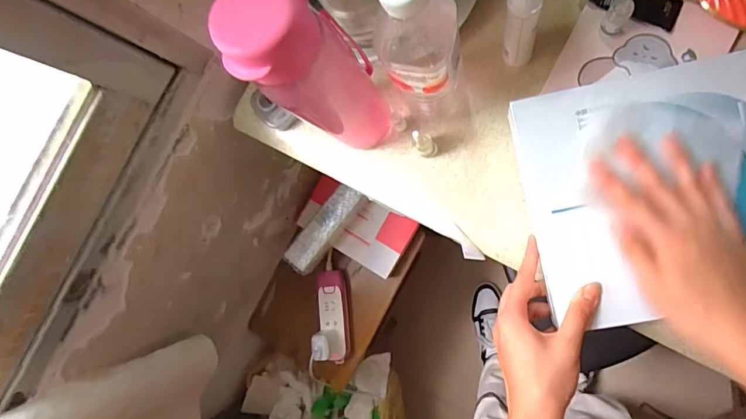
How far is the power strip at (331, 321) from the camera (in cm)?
84.4
